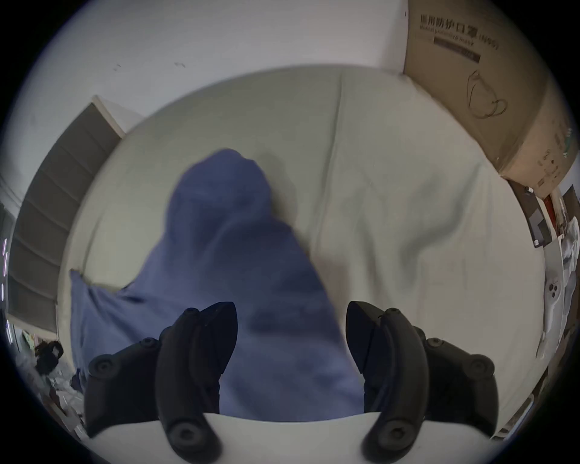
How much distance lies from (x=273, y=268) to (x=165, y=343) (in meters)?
0.093

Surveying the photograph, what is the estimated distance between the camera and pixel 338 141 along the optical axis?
19.9 cm

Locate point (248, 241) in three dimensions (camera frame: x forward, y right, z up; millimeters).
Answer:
(142, -35, -8)

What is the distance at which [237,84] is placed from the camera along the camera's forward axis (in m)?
0.381

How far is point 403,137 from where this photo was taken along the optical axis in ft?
0.632

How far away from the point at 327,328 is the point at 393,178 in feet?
0.546

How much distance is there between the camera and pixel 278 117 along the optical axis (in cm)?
24.2

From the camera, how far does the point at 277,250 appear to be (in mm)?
138

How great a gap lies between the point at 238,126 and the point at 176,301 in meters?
0.277

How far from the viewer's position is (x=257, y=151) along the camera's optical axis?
21.1cm

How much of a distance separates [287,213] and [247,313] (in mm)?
96

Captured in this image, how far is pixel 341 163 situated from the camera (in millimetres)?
182

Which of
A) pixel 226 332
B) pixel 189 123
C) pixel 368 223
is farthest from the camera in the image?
pixel 189 123

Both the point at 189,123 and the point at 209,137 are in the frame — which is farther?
the point at 189,123

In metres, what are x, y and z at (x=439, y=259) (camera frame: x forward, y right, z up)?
(0.122, 0.143, -0.026)

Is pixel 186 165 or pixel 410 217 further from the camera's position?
pixel 186 165

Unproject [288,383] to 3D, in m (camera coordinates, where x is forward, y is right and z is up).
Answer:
(0.098, -0.001, -0.116)

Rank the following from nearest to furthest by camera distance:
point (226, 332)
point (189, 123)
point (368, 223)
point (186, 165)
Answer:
point (226, 332) < point (368, 223) < point (186, 165) < point (189, 123)

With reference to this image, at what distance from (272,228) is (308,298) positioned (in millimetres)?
64

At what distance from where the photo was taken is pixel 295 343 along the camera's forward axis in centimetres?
11.1

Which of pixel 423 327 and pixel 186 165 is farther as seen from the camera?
pixel 186 165

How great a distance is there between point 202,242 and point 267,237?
0.202 feet

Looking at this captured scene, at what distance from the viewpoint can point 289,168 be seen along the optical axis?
18.9 cm
